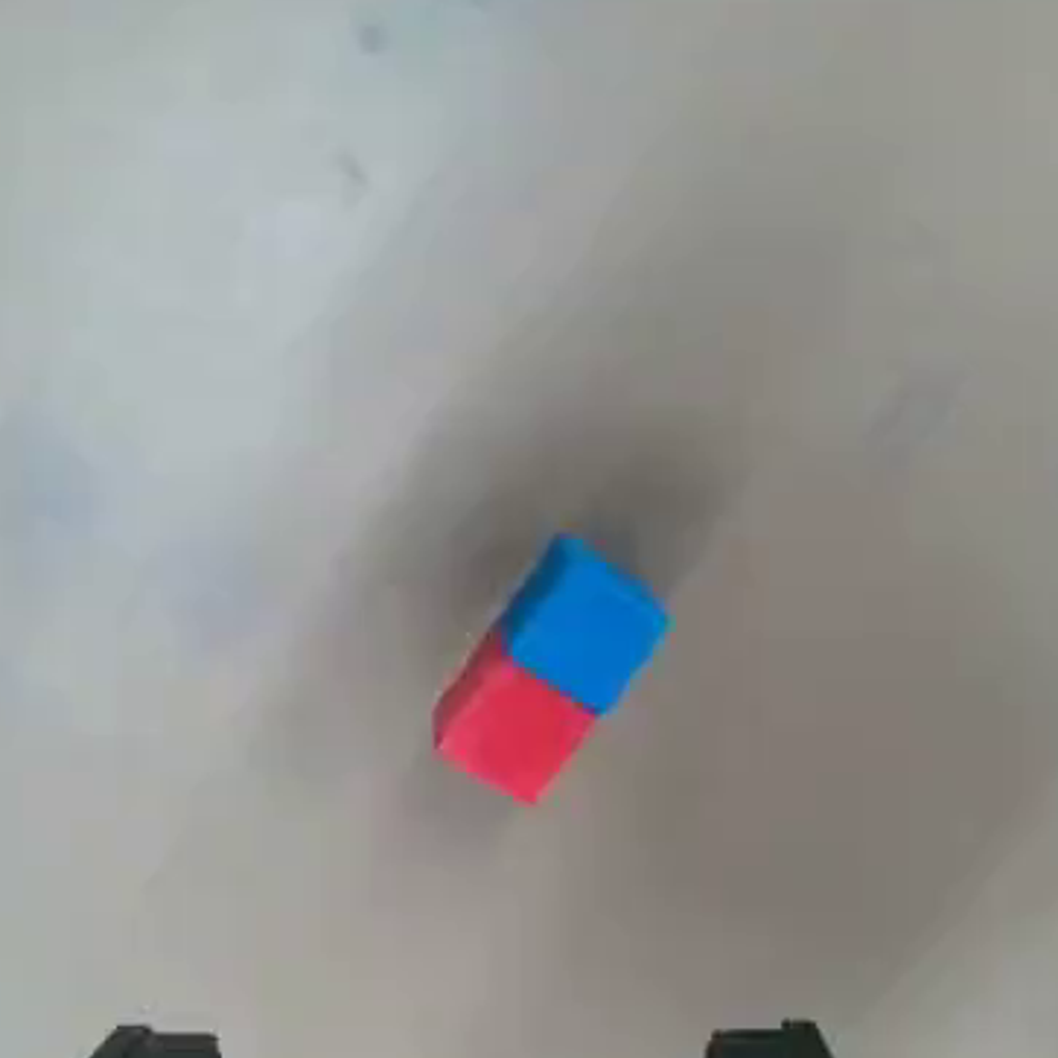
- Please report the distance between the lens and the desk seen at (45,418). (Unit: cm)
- The desk seen at (45,418) sits 31.9 centimeters from the camera.
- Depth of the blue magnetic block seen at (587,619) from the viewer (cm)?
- The blue magnetic block seen at (587,619) has a depth from the camera of 32.4 centimeters.
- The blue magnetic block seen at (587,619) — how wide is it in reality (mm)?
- For the blue magnetic block seen at (587,619), the width is 43 millimeters.
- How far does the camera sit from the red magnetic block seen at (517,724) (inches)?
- Seen from the camera, the red magnetic block seen at (517,724) lies at a depth of 13.1 inches.
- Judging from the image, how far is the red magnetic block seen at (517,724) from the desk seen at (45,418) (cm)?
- The distance of the red magnetic block seen at (517,724) from the desk seen at (45,418) is about 16.0 centimeters.
